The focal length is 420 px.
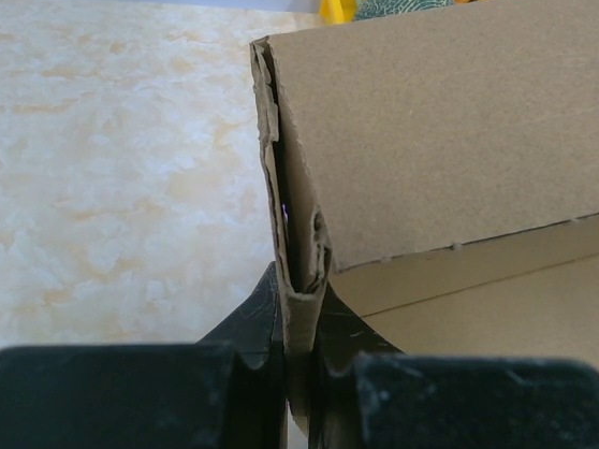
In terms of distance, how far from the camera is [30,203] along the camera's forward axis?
0.344m

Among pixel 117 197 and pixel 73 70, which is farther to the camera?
pixel 73 70

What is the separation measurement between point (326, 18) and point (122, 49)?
9.86 inches

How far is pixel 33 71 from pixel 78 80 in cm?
4.5

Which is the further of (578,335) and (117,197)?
(117,197)

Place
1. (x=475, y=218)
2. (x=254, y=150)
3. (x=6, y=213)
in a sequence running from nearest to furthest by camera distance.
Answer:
1. (x=475, y=218)
2. (x=6, y=213)
3. (x=254, y=150)

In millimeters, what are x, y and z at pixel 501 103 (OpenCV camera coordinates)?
(37, -22, 77)

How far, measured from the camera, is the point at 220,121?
16.93 inches

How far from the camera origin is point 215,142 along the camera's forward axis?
1.361 ft

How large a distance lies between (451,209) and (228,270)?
0.295 metres

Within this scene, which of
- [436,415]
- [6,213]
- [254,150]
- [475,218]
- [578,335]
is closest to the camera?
[436,415]

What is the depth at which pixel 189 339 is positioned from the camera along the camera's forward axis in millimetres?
312

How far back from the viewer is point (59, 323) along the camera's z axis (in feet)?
0.986

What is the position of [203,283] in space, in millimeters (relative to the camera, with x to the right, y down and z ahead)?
(-77, 47, 338)

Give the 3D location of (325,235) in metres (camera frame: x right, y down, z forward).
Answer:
(0.004, 0.002, 0.066)

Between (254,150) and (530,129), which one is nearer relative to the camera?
(530,129)

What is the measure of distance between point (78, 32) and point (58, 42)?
2.7 cm

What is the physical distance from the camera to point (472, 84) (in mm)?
79

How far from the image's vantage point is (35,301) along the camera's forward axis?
305 mm

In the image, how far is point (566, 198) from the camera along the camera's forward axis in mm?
68

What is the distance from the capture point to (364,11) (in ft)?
1.383

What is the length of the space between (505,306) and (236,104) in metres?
0.328

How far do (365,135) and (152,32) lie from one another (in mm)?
495
